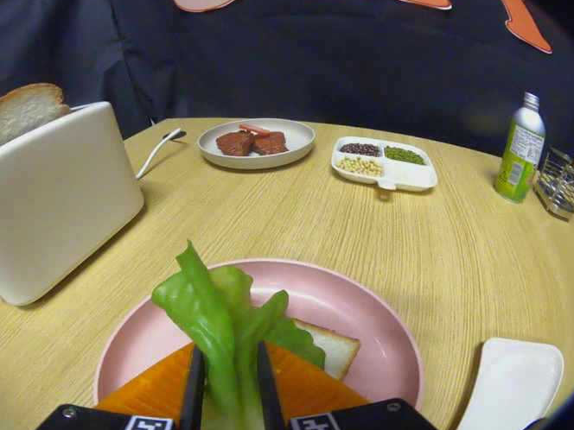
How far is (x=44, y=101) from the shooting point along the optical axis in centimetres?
17.1

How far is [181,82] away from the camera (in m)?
0.85

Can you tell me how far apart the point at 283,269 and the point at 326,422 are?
0.15 meters

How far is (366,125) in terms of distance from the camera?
2.220ft

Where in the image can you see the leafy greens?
(221,324)

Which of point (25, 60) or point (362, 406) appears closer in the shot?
point (362, 406)

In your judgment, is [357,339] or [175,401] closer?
[175,401]

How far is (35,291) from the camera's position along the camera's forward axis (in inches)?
7.38

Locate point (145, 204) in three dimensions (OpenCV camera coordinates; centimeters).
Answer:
(-19.2, -1.9, 35.4)

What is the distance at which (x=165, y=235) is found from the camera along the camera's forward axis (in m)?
0.29

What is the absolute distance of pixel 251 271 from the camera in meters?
0.21

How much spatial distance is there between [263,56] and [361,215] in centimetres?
63.1

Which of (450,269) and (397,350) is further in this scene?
(450,269)

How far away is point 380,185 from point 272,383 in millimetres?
295

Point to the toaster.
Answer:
(40, 202)

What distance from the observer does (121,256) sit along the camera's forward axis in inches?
10.33

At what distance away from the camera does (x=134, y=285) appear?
231 mm

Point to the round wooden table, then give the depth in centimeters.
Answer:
[446, 246], 27.3 centimeters

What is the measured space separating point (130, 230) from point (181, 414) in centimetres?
28.9

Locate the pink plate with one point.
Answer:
(360, 314)

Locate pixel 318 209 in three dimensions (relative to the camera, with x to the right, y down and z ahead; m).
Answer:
(0.038, -0.008, 0.334)
